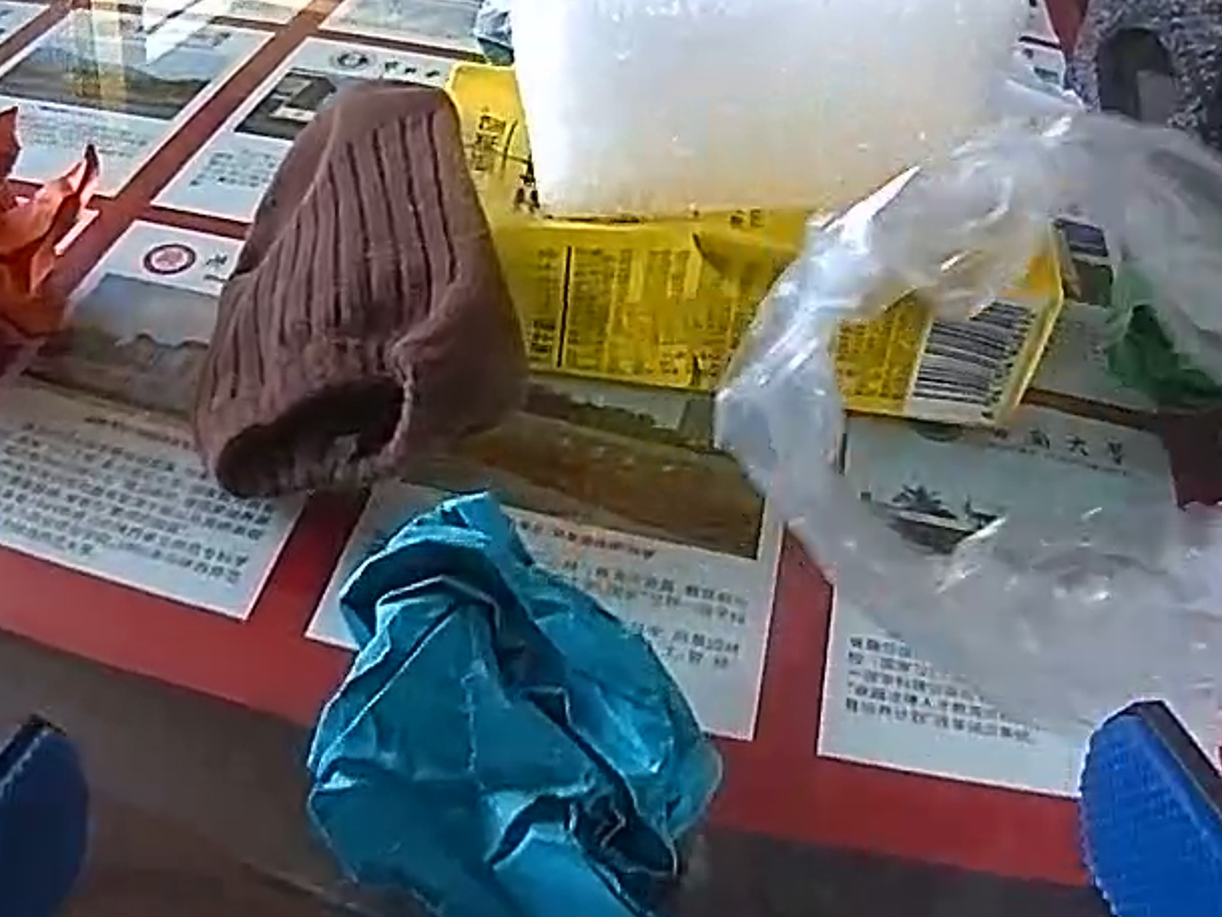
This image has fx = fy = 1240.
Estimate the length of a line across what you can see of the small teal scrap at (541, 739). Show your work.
True size ≈ 4.3 cm
Edges: (401, 889), (639, 636)
Apparent size = √((639 − 401)² + (889 − 636)²) = 347 px
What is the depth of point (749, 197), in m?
0.213
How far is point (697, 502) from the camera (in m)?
0.219
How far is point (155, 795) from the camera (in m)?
0.162
